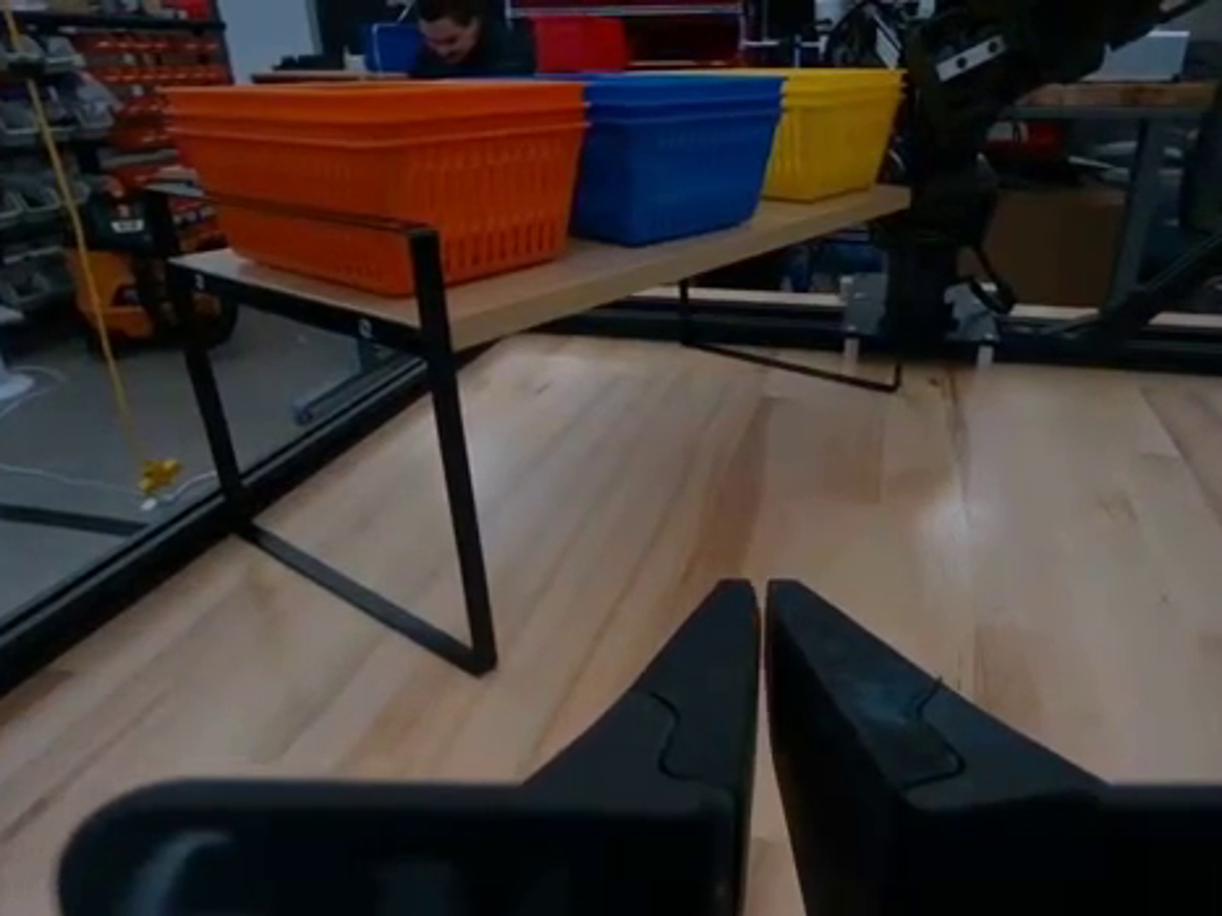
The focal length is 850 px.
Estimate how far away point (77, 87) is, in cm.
341.1
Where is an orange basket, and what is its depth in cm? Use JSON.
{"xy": [446, 155], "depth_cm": 30.8}
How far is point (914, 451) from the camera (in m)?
0.54
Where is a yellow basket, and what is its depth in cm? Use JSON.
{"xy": [836, 100], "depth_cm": 48.2}
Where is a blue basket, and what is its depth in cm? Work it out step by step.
Pixel: (679, 140)
Opposite edges: (671, 77), (671, 239)
Span in pixels = 239 − 77 = 162 px
Physical span ≈ 7.2 cm
Depth = focal length × physical span / span in pixels = 850 × 7.2 / 162 = 37.8 cm
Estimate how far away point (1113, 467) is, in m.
0.52
